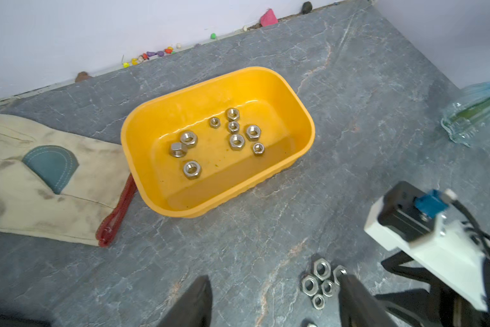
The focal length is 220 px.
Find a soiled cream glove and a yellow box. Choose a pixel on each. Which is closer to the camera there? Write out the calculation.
Soiled cream glove: at (48, 181), depth ≈ 29.2 cm
Yellow box: at (254, 90), depth ≈ 38.2 cm
Comparison: 29.2 < 38.2
Answer: soiled cream glove
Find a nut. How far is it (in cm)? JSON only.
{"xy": [309, 280], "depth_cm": 29.6}
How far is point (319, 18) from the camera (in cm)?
54.0
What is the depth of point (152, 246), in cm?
28.7
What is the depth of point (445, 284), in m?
0.173
